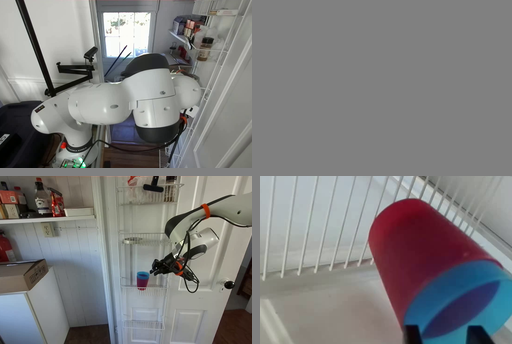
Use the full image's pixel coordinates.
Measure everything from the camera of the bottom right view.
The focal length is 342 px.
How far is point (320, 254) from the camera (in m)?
0.275
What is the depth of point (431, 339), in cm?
21.7
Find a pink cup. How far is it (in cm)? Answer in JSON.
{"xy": [425, 242], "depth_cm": 20.8}
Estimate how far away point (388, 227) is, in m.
0.238
